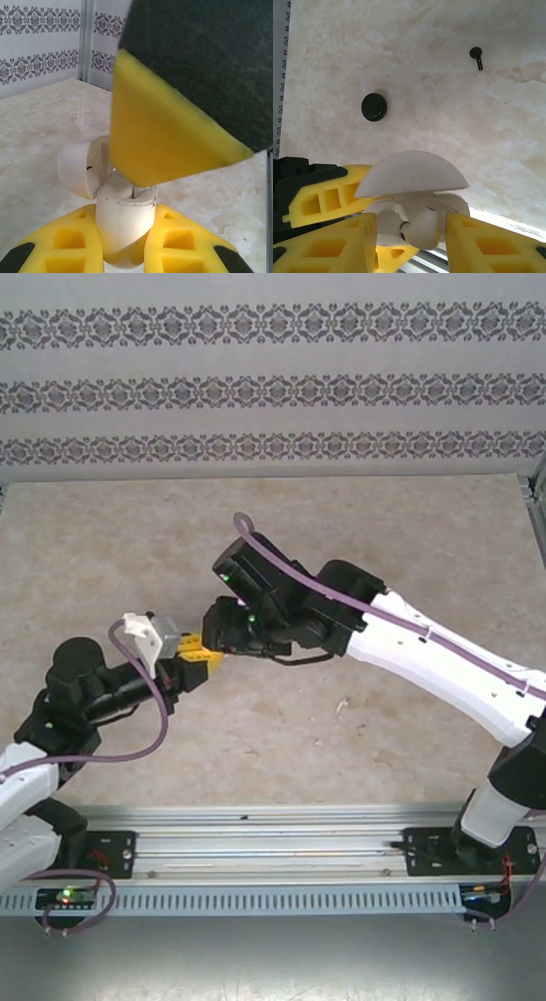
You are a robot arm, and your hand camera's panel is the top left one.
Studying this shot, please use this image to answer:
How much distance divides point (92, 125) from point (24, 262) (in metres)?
0.539

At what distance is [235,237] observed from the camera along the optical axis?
373 millimetres

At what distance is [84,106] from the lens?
0.675 metres

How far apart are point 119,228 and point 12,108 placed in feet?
2.025

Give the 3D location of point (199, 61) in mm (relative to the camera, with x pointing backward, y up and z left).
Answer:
(-45, 15, -12)

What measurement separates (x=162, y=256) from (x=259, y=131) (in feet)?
0.143

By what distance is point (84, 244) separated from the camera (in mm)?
71

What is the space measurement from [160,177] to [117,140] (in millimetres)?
16

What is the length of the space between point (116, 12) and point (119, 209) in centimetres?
82.9

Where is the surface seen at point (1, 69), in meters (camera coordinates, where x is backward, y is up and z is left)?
(-0.599, 0.187, 0.378)

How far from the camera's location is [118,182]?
0.083 m

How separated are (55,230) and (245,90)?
0.069 meters

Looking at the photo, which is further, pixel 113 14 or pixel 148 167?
pixel 113 14

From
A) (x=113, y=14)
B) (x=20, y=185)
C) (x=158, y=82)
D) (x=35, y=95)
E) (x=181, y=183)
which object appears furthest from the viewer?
(x=113, y=14)

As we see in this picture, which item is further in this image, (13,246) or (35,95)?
(35,95)

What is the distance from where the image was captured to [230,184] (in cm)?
48.8

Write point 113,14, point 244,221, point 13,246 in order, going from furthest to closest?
point 113,14, point 244,221, point 13,246

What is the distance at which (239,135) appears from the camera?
4.5 cm

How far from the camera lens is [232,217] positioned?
1.336 feet

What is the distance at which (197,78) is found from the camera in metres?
0.045

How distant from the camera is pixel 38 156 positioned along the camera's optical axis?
0.446m

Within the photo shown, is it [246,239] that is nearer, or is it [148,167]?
[148,167]

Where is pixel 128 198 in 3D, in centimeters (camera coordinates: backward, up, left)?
(-7.6, -2.1, 0.3)
